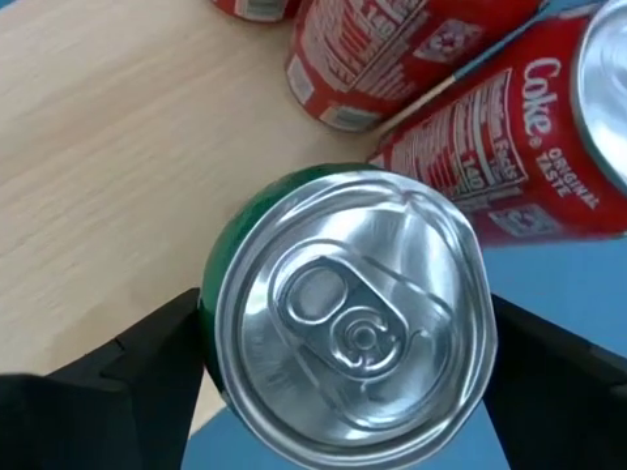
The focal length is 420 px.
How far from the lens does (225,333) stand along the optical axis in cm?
7.7

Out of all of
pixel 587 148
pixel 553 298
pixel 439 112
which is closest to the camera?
pixel 587 148

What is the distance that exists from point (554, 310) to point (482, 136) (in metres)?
0.224

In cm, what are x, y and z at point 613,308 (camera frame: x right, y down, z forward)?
(21.4, 5.3, 30.6)

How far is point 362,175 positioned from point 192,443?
20.8 cm

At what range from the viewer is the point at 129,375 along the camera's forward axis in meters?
0.063

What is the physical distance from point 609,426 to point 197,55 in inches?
7.73

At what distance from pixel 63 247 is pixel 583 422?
0.186 m

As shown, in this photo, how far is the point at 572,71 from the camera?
99 millimetres

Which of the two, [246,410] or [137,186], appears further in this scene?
[137,186]

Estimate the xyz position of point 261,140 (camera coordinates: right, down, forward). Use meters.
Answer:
(-0.024, -0.044, 0.199)

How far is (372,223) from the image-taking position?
81 mm

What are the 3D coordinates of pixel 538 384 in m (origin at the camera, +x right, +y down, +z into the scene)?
(0.040, 0.027, 0.076)

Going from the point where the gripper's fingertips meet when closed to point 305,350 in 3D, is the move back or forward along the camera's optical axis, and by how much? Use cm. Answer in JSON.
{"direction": "back", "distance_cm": 3.0}

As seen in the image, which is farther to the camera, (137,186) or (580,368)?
(137,186)

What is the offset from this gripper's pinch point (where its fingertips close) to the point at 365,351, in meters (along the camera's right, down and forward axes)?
(0.002, 0.003, -0.029)

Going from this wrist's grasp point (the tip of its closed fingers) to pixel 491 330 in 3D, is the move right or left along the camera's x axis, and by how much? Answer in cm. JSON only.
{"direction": "right", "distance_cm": 2.7}

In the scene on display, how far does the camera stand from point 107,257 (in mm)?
181

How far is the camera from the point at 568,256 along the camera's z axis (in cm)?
29.8

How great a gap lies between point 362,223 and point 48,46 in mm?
176

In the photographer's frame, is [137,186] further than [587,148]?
Yes

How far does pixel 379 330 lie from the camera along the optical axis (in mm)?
81

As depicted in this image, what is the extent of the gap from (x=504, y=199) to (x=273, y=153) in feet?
0.365

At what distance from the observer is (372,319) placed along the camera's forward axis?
8.1 centimetres

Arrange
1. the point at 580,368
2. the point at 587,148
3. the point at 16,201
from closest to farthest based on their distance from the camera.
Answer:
the point at 580,368 → the point at 587,148 → the point at 16,201

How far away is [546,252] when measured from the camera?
11.57 inches

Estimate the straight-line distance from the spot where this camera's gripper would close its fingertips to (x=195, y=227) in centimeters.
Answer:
10.4
